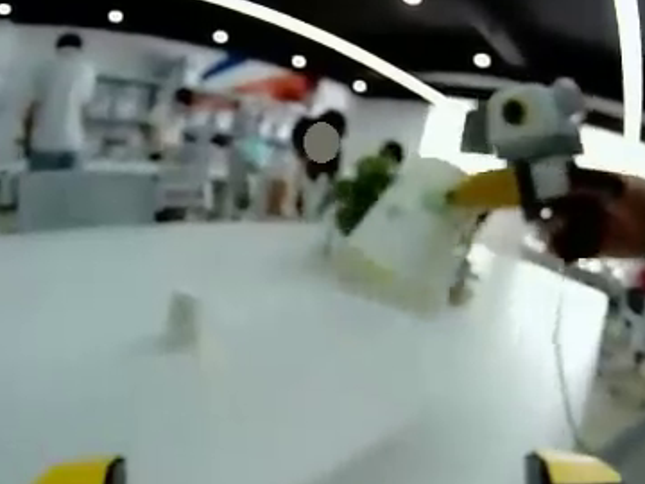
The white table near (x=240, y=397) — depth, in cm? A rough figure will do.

41

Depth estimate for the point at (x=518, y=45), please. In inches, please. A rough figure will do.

135

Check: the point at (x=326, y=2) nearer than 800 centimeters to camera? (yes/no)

yes

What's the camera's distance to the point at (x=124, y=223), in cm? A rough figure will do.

110

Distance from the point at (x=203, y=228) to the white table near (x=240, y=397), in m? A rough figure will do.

0.85

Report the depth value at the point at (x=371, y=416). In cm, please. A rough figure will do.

42

